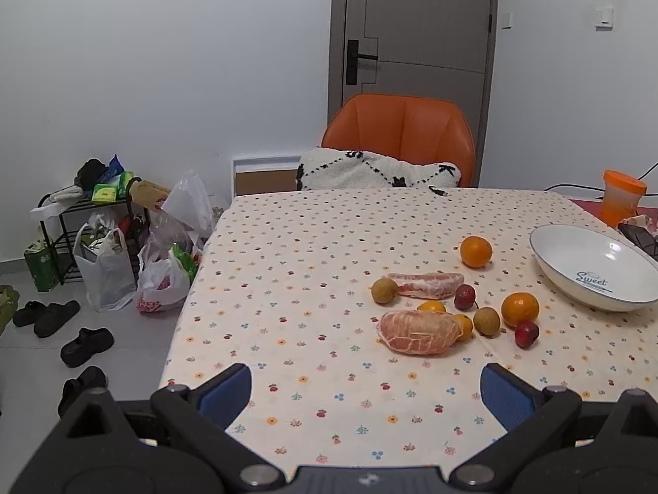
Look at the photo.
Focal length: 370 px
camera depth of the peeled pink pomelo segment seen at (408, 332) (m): 0.311
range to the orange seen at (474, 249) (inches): 17.2
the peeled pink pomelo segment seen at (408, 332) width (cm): 3.7
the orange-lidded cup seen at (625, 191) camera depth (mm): 588
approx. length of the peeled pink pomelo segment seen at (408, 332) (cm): 7.2
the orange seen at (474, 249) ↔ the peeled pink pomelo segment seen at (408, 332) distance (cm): 17.8
